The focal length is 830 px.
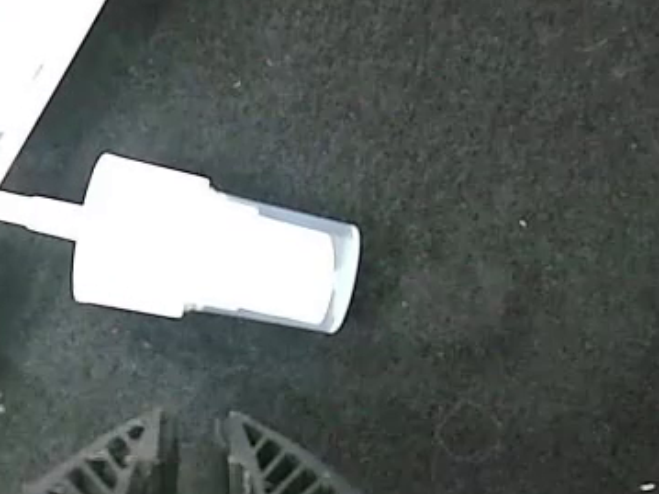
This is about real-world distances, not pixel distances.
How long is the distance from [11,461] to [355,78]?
0.086 m

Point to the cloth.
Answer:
(586,151)

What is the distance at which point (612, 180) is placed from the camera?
143 millimetres

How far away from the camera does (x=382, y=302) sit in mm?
139

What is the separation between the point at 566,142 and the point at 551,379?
0.128 feet

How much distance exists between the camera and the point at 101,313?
137mm

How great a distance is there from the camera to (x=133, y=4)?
0.143m

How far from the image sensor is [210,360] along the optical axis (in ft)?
0.450

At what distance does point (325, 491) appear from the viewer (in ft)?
0.356

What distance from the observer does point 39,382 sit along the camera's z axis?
135mm

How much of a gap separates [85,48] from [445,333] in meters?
0.078

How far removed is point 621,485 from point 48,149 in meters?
0.109

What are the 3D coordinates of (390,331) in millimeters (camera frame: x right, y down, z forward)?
(10, 14, 139)

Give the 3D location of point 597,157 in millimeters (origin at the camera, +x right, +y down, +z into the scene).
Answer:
(44, -14, 144)

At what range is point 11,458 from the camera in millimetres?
134
